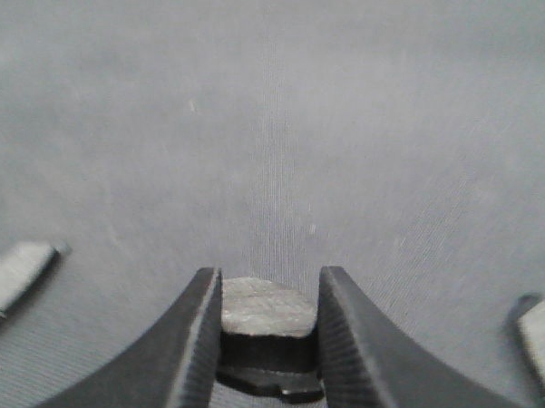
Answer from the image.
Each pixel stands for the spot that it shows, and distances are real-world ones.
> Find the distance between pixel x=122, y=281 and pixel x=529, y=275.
The distance is about 25.7cm.
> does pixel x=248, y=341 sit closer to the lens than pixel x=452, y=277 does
Yes
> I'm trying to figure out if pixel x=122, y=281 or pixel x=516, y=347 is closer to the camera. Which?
Looks like pixel x=516, y=347.
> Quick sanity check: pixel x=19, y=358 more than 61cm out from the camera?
No
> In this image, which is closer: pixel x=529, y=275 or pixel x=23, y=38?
Pixel x=529, y=275, by the look of it.
